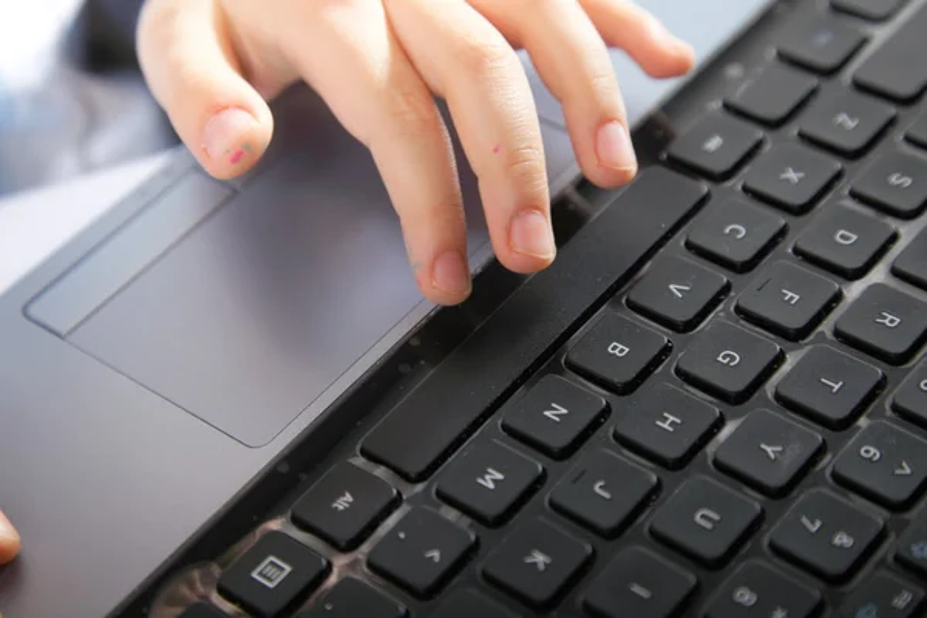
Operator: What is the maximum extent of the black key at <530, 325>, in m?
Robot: ~0.086 meters
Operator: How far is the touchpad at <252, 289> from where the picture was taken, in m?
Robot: ~0.375 meters
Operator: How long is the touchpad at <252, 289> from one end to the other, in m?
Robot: ~0.088 meters
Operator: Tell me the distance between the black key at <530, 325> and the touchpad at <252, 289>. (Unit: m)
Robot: ~0.062 meters
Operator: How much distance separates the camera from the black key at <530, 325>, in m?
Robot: ~0.358 meters
